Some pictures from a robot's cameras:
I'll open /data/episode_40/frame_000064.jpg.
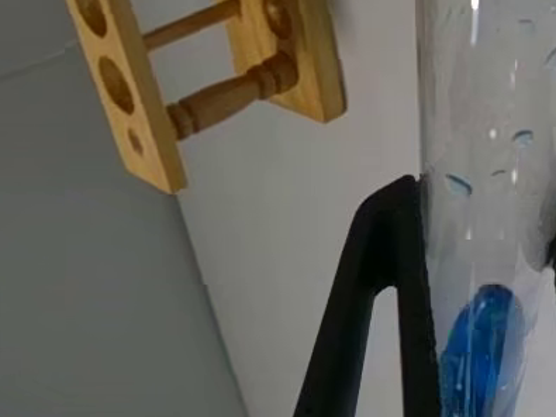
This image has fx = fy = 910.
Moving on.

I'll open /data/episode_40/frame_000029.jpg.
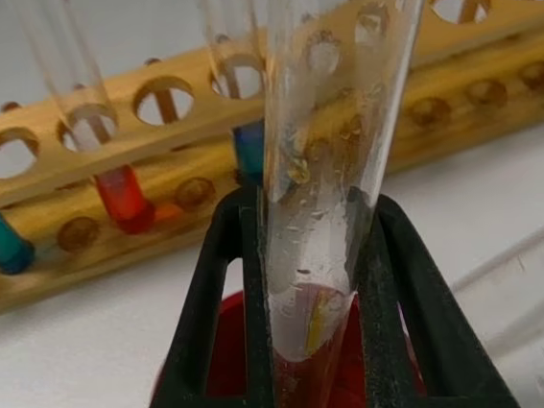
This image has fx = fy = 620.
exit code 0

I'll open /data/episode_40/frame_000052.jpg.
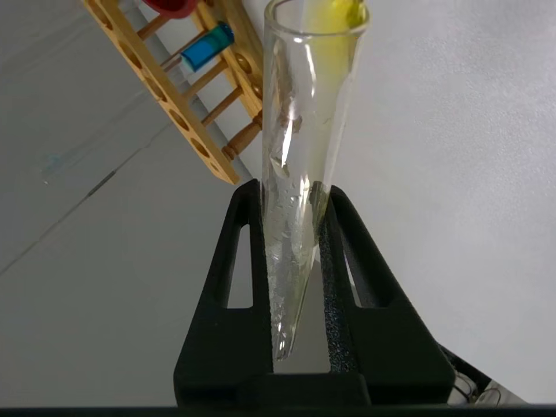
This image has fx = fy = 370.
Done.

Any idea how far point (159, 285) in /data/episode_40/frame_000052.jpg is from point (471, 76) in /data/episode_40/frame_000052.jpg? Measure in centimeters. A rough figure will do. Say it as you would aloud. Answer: fifty-three centimetres
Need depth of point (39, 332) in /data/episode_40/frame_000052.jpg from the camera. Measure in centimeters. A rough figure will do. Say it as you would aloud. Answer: fifty centimetres
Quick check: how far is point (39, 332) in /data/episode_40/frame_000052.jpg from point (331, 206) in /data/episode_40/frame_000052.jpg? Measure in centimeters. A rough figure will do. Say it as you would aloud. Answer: fifty-four centimetres
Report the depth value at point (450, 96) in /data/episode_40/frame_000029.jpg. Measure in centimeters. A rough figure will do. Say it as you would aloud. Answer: thirty-one centimetres
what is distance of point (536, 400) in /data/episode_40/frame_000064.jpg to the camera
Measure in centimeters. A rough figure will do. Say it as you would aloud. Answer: thirty-six centimetres
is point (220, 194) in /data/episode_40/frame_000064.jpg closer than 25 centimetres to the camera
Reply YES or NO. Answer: NO
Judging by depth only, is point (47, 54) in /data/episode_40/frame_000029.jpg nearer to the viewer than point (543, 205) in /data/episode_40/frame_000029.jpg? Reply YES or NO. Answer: YES
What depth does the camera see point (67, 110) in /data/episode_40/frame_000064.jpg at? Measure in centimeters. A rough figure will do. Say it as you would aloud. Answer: fifty-eight centimetres
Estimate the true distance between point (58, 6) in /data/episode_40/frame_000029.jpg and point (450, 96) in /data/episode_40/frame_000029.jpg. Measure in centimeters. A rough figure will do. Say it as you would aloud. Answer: twenty centimetres
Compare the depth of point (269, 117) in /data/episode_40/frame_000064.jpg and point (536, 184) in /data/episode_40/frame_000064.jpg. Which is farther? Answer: point (269, 117) in /data/episode_40/frame_000064.jpg
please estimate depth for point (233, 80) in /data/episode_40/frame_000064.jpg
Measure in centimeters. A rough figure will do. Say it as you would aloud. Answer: thirty-seven centimetres
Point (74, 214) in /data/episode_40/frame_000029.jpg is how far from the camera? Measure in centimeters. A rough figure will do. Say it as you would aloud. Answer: twenty-nine centimetres
